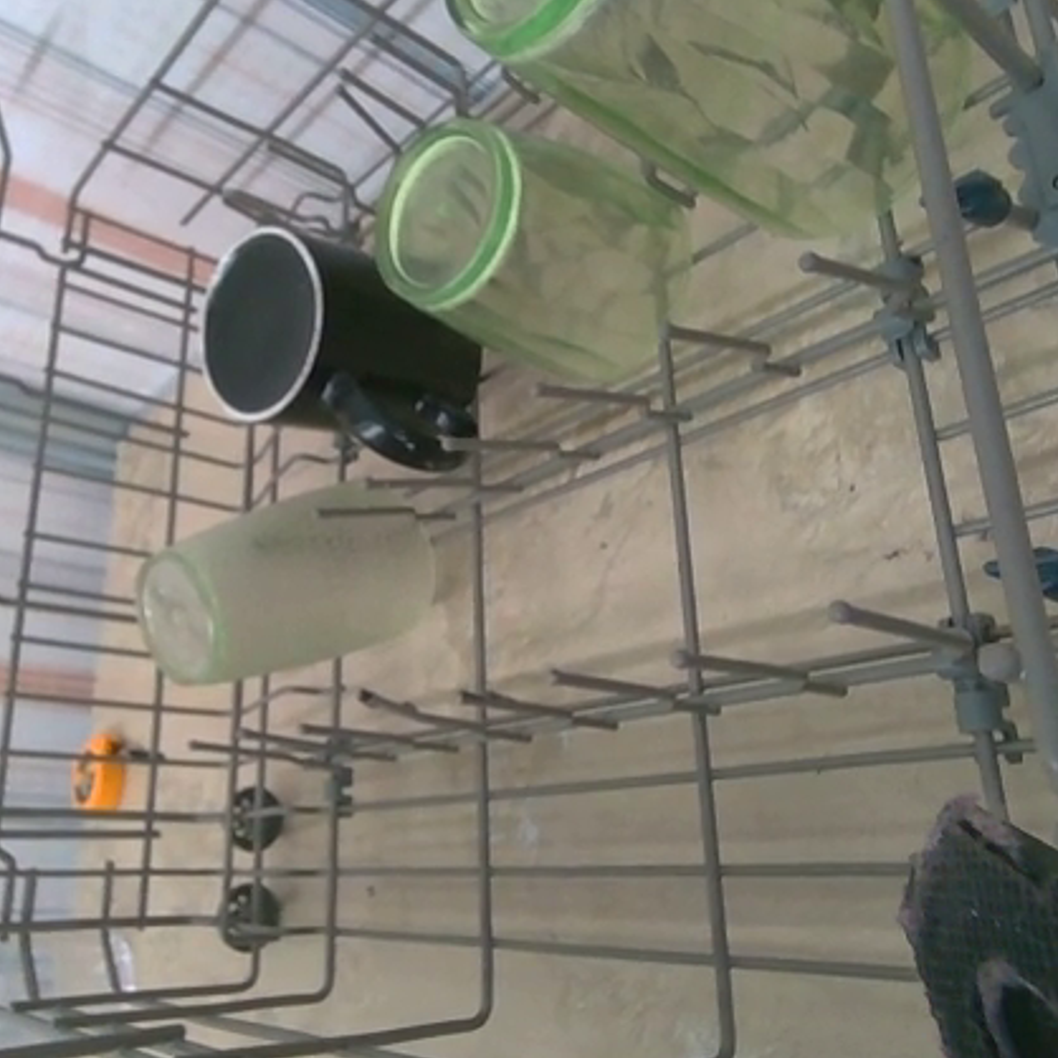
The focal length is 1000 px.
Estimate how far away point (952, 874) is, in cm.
8.7
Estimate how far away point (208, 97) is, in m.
0.609
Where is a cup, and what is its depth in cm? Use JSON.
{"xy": [297, 583], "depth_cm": 41.1}
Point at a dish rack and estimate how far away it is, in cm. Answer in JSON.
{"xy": [545, 747], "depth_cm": 42.2}
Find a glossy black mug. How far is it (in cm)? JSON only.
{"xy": [315, 345], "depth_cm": 38.2}
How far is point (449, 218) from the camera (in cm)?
33.7
